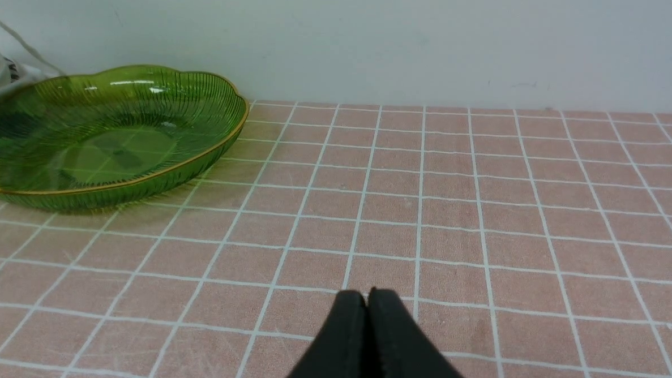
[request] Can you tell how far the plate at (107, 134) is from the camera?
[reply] 0.513 m
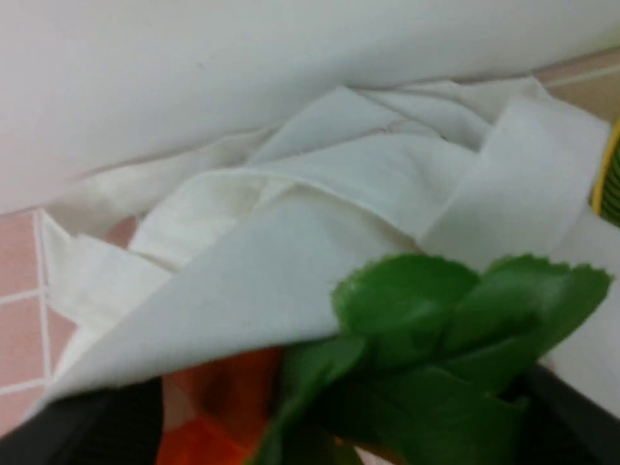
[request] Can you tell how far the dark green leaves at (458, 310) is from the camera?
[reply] 0.087 m
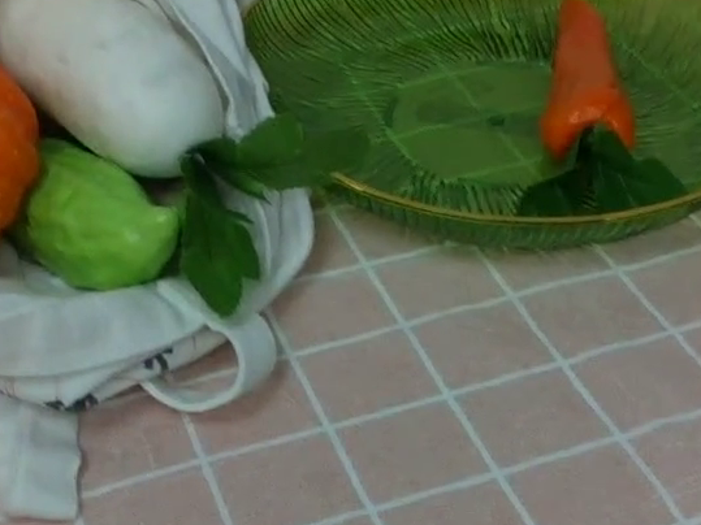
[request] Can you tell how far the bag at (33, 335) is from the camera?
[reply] 0.378 m
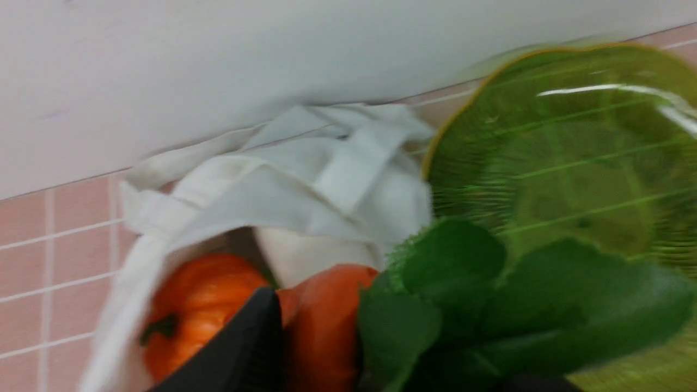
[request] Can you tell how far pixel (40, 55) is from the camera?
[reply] 0.254 m
